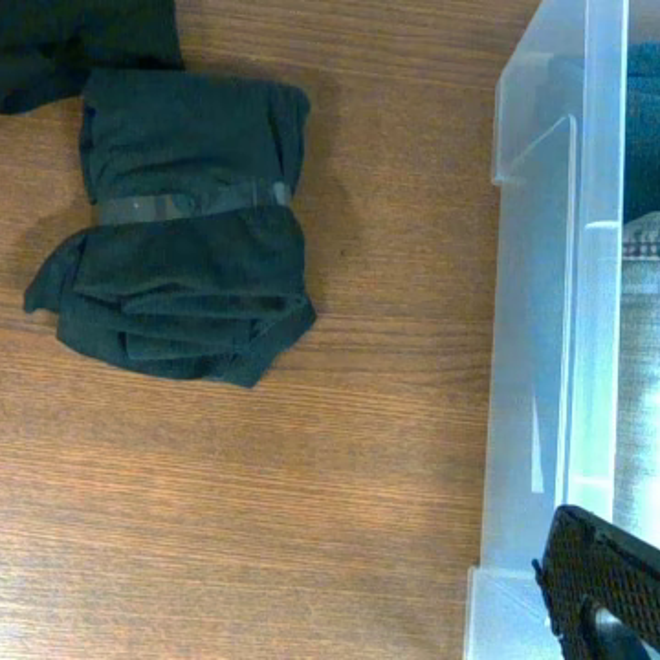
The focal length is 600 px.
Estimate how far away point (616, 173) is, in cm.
19.3
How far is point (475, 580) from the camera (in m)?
0.308
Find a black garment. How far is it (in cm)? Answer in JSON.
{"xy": [176, 296], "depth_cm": 28.5}
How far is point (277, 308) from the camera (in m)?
0.283
